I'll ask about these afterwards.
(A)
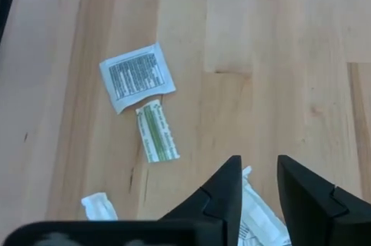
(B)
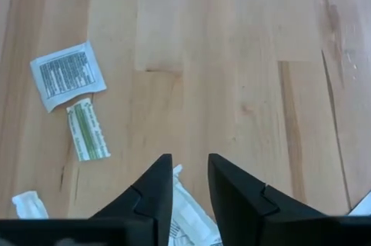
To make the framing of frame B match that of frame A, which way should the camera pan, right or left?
left

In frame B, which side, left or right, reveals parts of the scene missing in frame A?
right

